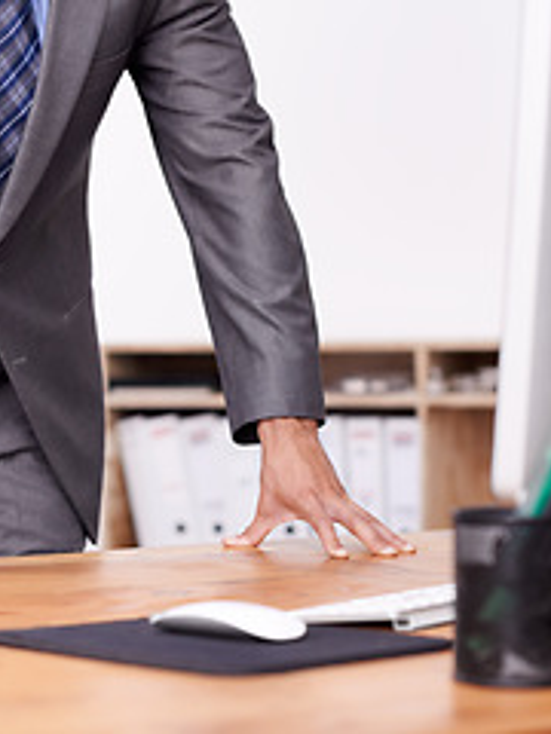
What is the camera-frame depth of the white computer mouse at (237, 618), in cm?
94.9
